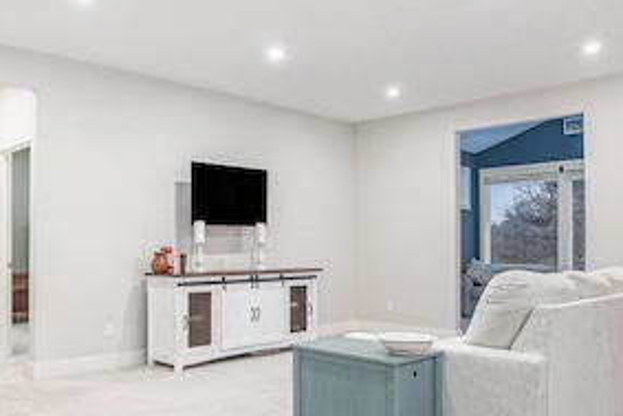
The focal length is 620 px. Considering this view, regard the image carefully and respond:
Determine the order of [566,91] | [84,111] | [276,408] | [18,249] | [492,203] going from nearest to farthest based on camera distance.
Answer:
[276,408], [84,111], [566,91], [18,249], [492,203]

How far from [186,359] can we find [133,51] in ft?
8.78

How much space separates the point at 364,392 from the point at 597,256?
446cm

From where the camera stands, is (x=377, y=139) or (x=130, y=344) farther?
(x=377, y=139)

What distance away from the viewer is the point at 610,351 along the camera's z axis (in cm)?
362

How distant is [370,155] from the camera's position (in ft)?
27.3

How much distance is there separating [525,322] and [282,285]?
139 inches

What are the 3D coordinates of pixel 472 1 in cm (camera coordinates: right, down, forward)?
(101, -134, 444)

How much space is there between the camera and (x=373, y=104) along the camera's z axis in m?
7.43

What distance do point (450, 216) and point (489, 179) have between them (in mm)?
2798

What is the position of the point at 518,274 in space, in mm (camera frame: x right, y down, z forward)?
(934, 321, 3084)

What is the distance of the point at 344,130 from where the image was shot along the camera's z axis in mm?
8369

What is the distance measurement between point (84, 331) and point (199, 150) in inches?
87.4

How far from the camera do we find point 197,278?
542 centimetres

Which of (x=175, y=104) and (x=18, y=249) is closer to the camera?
(x=175, y=104)

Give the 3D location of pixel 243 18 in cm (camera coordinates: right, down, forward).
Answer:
(-52, -135, 455)

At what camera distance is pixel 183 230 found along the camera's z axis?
6.16 metres

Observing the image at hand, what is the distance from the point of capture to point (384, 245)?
8.10 meters

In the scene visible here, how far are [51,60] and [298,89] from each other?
2566 mm

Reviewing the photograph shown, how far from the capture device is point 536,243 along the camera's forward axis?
9.48 metres

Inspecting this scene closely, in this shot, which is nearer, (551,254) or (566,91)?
(566,91)

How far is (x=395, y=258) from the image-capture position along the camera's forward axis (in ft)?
26.2

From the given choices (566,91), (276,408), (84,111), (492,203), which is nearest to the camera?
(276,408)
